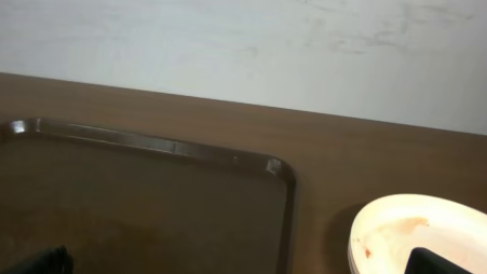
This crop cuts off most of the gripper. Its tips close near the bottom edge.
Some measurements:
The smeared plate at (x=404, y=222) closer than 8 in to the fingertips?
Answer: no
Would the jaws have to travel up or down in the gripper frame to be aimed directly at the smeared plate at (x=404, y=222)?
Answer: down
